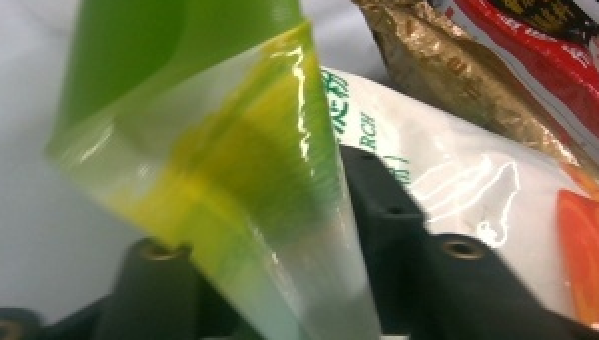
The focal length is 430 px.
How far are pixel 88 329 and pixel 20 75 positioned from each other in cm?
10.0

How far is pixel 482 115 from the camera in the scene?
0.576 feet

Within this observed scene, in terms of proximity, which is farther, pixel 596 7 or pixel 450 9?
pixel 596 7

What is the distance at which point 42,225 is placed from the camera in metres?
0.109

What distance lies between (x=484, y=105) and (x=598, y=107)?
0.331 ft

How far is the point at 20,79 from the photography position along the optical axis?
0.129 metres

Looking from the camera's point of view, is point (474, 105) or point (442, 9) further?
point (442, 9)

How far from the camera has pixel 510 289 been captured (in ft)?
0.232

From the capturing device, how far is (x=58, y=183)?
0.116 m

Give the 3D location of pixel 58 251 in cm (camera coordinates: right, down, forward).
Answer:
(-6.3, 2.1, 10.7)

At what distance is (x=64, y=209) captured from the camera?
114mm

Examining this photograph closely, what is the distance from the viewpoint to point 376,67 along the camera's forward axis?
0.747 feet

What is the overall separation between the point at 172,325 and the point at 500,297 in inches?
1.96

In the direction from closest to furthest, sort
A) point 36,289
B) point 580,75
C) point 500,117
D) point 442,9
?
point 36,289 < point 500,117 < point 580,75 < point 442,9

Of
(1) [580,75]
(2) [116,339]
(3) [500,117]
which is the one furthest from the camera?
(1) [580,75]

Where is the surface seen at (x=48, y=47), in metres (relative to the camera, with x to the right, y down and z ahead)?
(-0.085, -0.042, 0.141)

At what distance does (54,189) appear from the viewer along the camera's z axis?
115 millimetres

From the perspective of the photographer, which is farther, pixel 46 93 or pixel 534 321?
pixel 46 93

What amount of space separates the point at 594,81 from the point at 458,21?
76 mm

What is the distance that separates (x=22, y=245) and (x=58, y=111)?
0.044m

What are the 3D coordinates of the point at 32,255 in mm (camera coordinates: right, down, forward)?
(-68, 22, 103)

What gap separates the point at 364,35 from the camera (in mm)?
240
